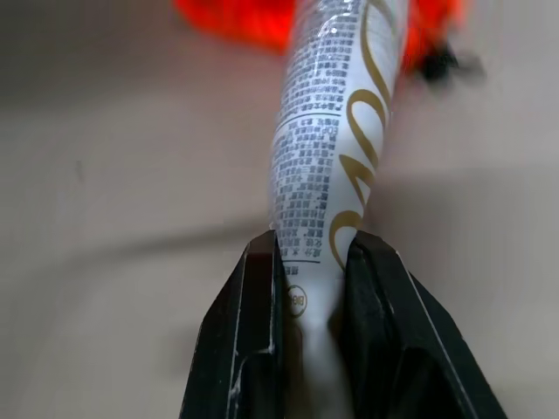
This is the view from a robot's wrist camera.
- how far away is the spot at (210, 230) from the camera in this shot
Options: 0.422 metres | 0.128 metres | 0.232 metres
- 0.128 metres
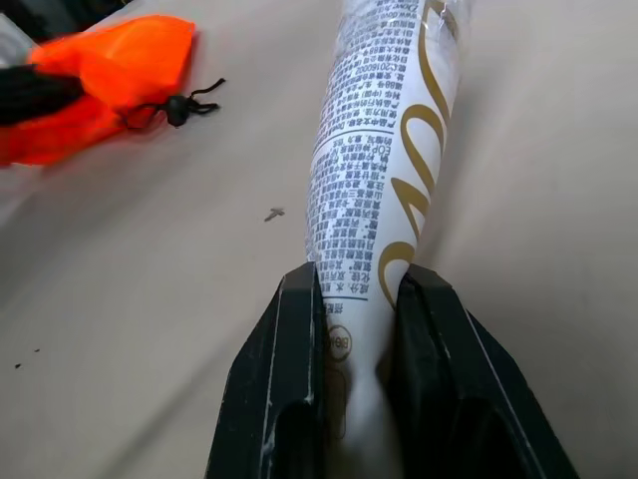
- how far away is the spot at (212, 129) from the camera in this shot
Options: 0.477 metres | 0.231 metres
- 0.231 metres
